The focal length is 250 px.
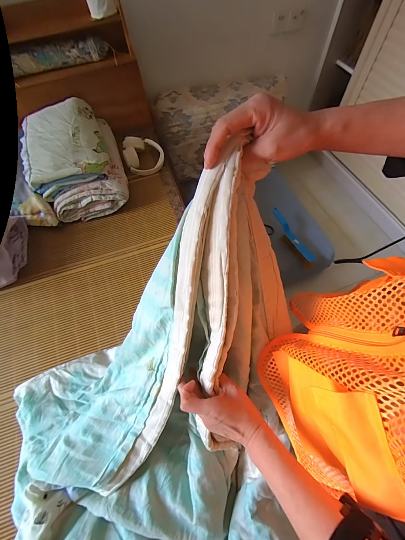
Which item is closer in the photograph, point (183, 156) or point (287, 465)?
point (287, 465)

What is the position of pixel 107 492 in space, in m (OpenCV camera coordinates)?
(-0.191, 0.446, 0.499)

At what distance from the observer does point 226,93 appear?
123.1 cm

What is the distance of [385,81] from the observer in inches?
46.53

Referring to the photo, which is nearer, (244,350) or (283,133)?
(283,133)

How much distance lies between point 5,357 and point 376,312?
35.46 inches

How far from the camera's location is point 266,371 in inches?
17.24

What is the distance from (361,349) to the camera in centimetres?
29.2

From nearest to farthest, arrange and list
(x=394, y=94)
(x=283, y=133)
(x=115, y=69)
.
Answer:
(x=283, y=133) → (x=115, y=69) → (x=394, y=94)

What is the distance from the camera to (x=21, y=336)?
29.09 inches

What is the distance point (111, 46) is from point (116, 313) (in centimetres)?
101.1

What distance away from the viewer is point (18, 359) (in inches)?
28.18

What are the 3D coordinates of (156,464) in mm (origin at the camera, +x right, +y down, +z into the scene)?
(-96, 405, 518)

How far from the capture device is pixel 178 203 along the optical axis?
3.200ft

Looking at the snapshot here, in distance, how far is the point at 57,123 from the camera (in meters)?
0.898

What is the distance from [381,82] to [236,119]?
57.72 inches

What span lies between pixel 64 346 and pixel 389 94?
5.830 feet

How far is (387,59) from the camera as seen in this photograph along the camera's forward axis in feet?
3.717

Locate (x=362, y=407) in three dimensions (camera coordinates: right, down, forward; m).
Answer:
(0.155, 0.133, 0.241)

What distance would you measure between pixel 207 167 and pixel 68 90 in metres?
1.115

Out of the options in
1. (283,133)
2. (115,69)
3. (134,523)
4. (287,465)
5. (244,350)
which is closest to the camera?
(283,133)

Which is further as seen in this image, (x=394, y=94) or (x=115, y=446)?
(x=394, y=94)

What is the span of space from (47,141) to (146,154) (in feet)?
1.190
